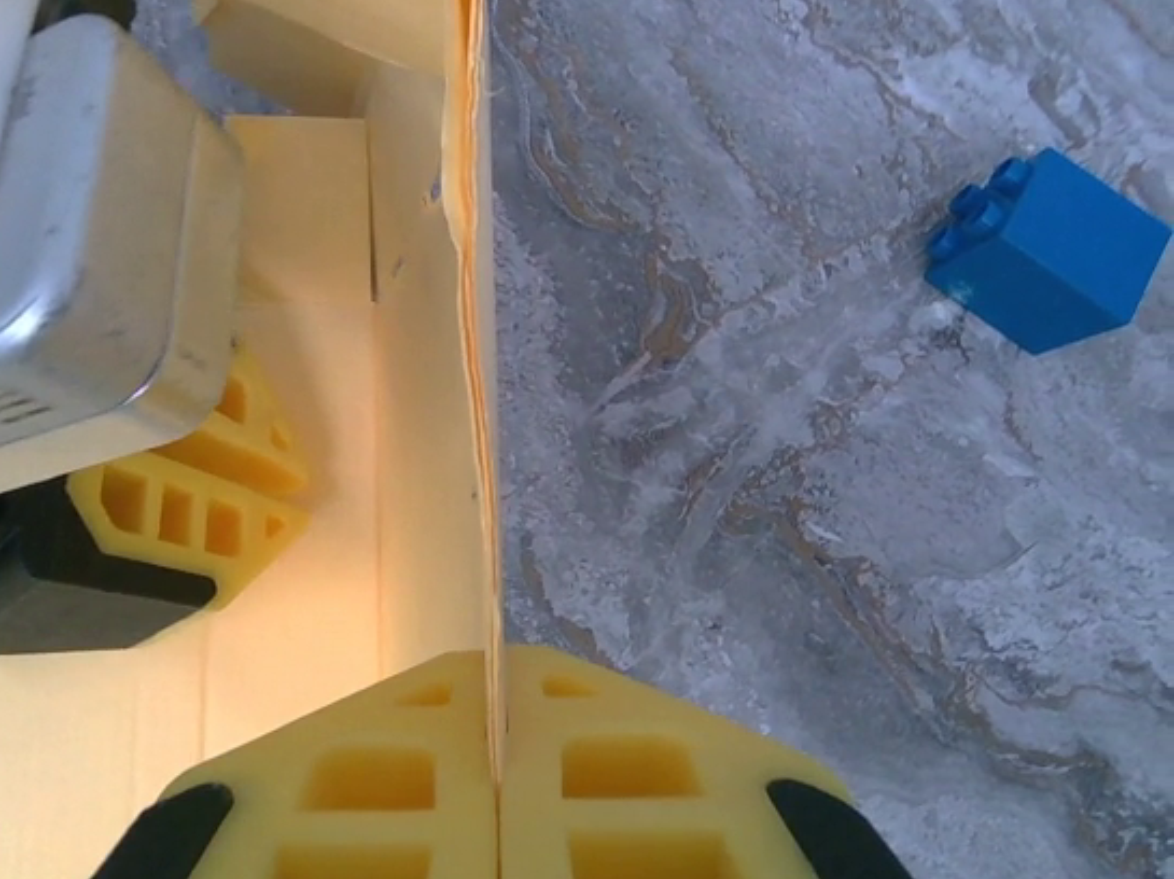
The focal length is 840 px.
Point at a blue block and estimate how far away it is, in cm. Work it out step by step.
Position in the image: (1047, 253)
Edge pixels: (959, 195), (1134, 313)
Span in the image = √((1134 - 959)² + (313 - 195)²) = 211 px
Actual span ≈ 5.2 cm
Depth = focal length · actual span / span in the image = 840 · 5.2 / 211 = 20.7 cm
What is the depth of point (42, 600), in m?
0.131
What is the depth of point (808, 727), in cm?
20.3
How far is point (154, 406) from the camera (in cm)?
8.3
